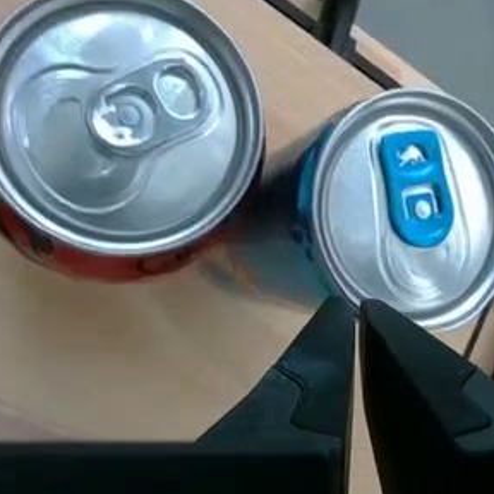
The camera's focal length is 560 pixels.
- required jaw opening for the red can: 5.5 centimetres
